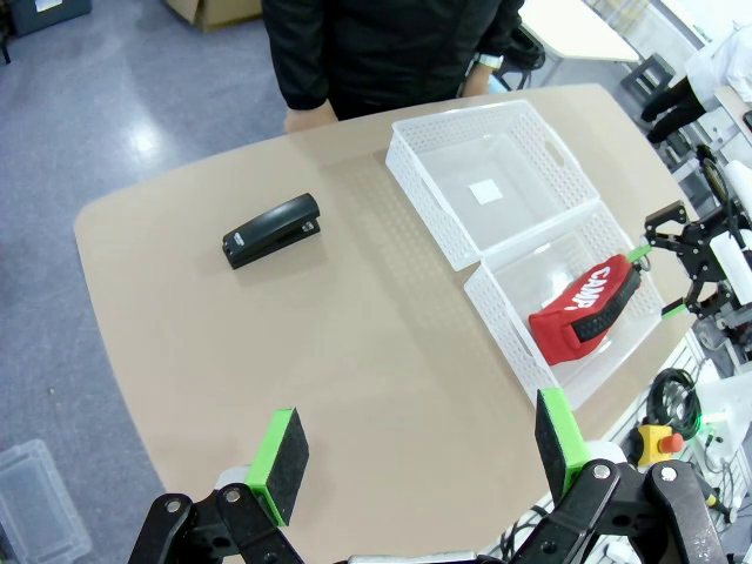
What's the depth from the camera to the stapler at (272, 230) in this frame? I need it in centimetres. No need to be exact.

46

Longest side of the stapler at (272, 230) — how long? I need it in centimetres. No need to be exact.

12

